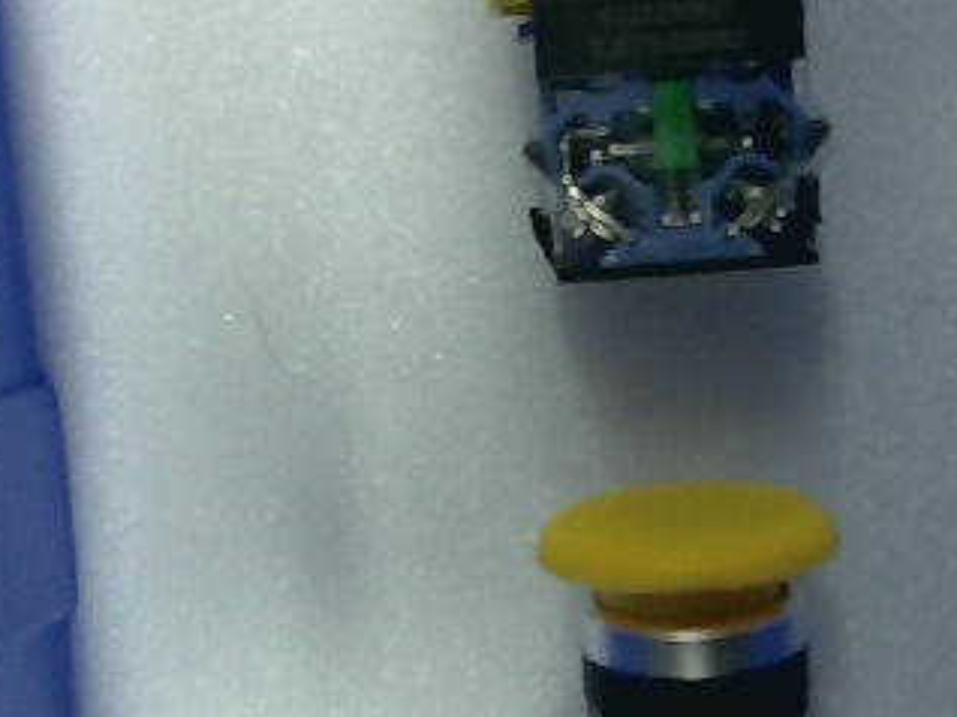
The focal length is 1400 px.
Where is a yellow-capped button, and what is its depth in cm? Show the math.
Location: (714, 537)
Edge pixels: (539, 551), (836, 527)
Apparent size = sqrt((836 - 539)^2 + (551 - 527)^2) = 298 px
True size: about 3.9 cm
Depth = focal length * true size / apparent size = 1400 * 3.9 / 298 = 18.3 cm
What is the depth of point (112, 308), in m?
0.199
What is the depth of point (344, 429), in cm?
20.1
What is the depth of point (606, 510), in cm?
19.1
